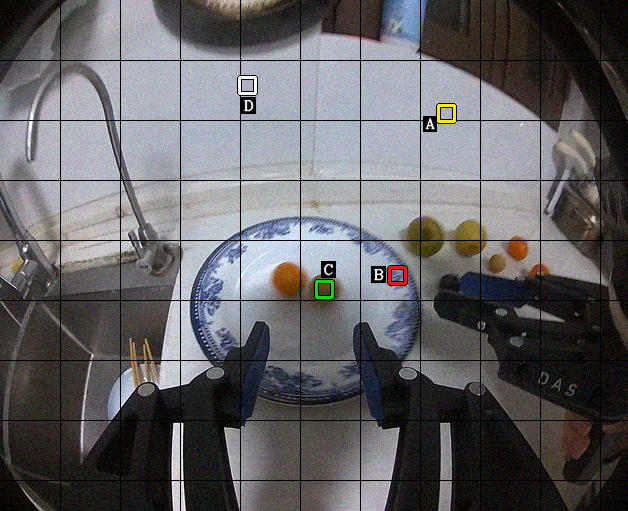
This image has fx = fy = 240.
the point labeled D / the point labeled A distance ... 28.7 cm
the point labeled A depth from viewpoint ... 27.0 cm
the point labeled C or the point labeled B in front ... The point labeled C
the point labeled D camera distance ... 21.7 cm
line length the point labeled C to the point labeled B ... 8.5 cm
